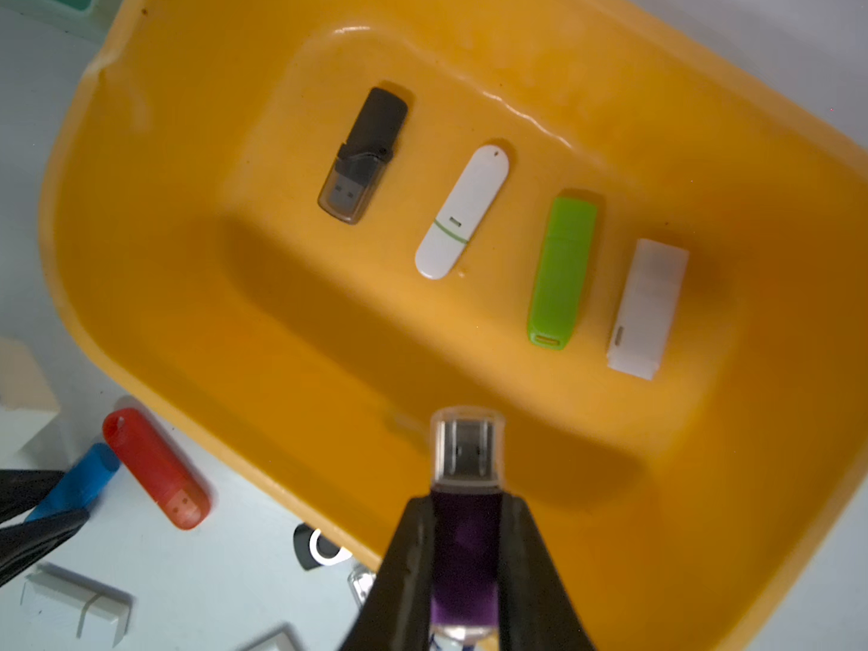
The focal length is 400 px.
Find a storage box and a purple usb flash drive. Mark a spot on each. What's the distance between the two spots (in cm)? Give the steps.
Storage box: at (811, 493), depth ≈ 11.3 cm
Purple usb flash drive: at (466, 548), depth ≈ 8.6 cm
Gap in the image plane ≈ 9.8 cm
Depth gap = 11.3 - 8.6 = 2.7 cm
Total distance = √(gap in the image plane² + depth gap²) = √(9.8² + 2.7²) = 10.2 cm
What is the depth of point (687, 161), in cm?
14.3
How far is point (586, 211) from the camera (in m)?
0.164
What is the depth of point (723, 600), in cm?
12.0
